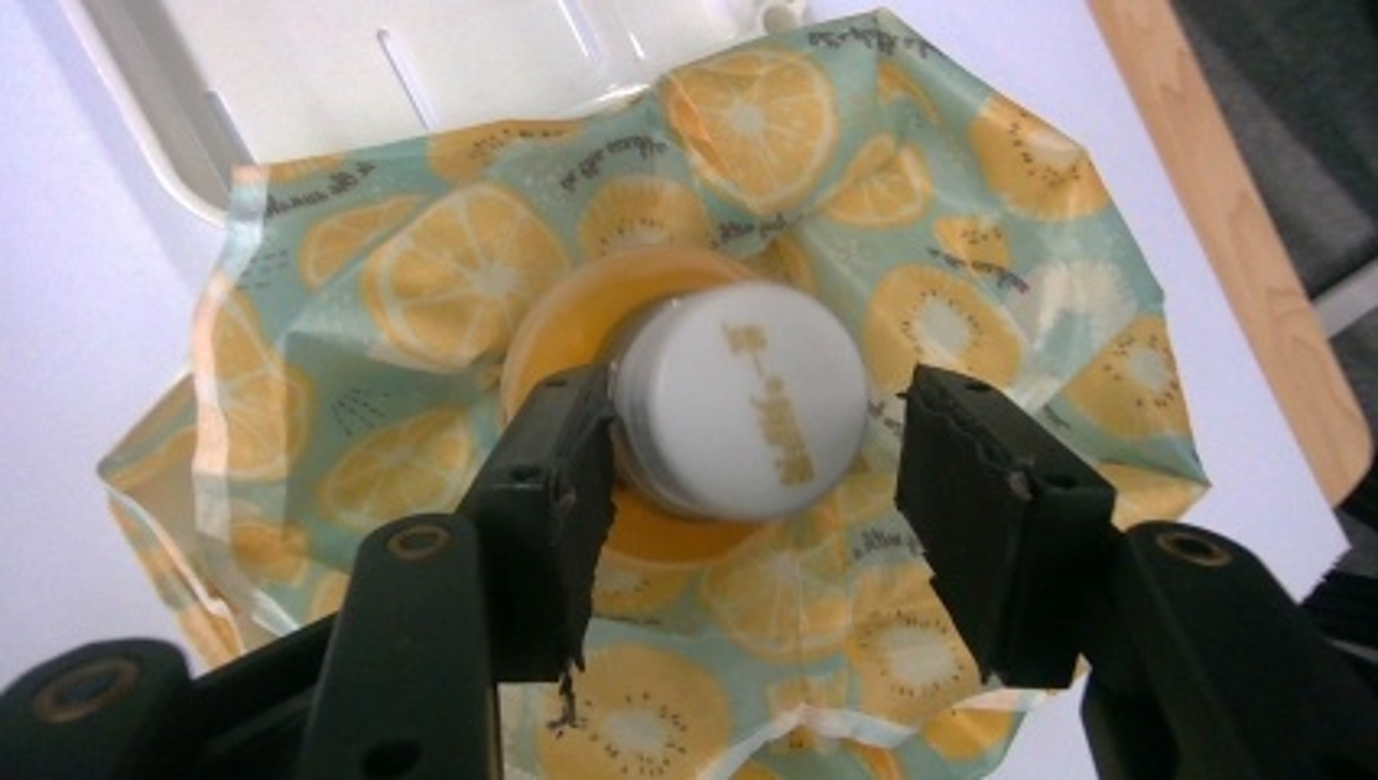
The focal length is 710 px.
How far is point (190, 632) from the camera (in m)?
0.205
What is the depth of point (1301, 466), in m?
0.332
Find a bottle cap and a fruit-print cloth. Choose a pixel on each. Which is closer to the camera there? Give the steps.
Bottle cap: pixel (739, 385), depth: about 9.3 cm
Fruit-print cloth: pixel (820, 154), depth: about 20.4 cm
Compare the depths: 9.3 < 20.4
Answer: bottle cap
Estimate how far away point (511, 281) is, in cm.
15.7
